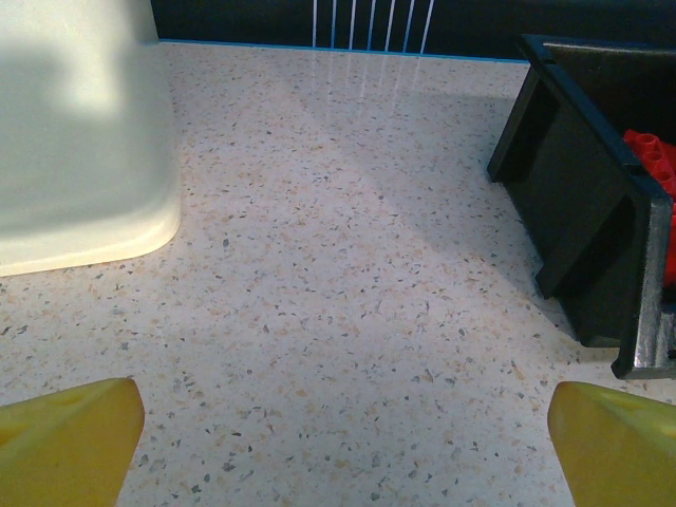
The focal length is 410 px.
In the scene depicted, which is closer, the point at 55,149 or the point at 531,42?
the point at 55,149

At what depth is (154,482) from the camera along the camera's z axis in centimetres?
14.2

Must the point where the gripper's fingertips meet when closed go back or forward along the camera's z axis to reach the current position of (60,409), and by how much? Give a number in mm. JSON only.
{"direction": "back", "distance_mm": 19}

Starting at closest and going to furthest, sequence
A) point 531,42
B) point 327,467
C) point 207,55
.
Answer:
point 327,467
point 531,42
point 207,55

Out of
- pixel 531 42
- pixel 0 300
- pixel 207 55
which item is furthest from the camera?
pixel 207 55

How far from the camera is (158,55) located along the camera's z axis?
0.355 m

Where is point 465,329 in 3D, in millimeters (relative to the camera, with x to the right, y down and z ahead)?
(60, 36, 193)

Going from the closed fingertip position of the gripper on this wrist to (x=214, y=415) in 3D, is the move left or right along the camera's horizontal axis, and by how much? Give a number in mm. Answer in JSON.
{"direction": "left", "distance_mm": 49}

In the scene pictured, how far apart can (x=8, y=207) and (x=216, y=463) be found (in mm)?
132

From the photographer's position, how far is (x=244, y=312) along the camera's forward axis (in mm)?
191

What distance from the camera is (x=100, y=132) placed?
15.6 cm

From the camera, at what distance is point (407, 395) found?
0.556 ft

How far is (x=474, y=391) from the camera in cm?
17.3

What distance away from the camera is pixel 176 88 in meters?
0.321

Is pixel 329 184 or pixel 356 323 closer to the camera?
pixel 356 323

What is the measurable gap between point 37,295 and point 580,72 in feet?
1.026

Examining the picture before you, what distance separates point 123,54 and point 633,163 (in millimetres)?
190

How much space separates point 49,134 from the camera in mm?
148

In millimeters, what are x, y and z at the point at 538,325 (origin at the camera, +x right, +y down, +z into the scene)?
(96, 35, 196)

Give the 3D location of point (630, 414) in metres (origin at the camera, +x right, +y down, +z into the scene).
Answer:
(0.051, 0.028, 0.072)

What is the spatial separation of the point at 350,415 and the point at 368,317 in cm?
4.7

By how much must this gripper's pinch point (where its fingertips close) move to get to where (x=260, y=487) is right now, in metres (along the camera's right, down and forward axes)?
(-0.029, 0.048, 0.051)

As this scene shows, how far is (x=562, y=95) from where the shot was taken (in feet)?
0.625

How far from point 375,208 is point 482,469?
144 mm

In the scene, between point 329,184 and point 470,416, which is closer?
point 470,416

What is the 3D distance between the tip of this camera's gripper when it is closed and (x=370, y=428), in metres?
0.076
